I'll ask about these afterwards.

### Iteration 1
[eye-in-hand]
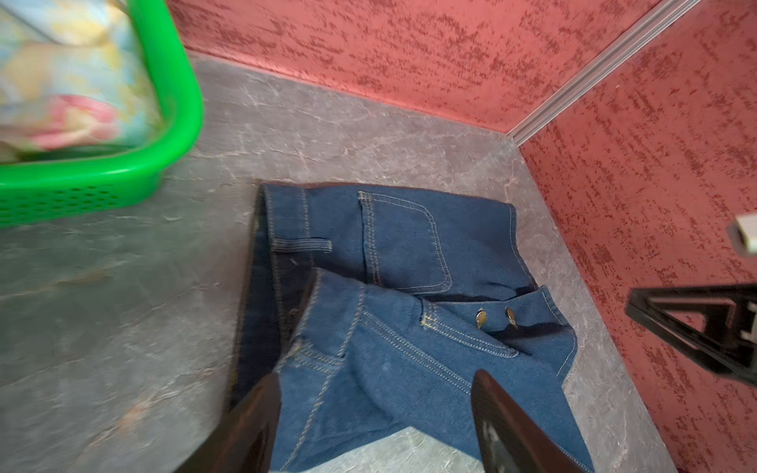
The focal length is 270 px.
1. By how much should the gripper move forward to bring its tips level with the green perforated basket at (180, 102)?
Roughly 14.2 cm ahead of the tips.
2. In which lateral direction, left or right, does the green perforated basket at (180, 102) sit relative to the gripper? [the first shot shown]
Left.

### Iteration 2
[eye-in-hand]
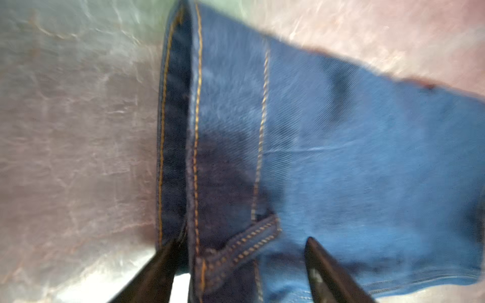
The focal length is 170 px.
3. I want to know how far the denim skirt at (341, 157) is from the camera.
It's about 13.4 cm away.
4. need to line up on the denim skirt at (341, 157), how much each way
The move is 8.1 cm right and 2.3 cm up.
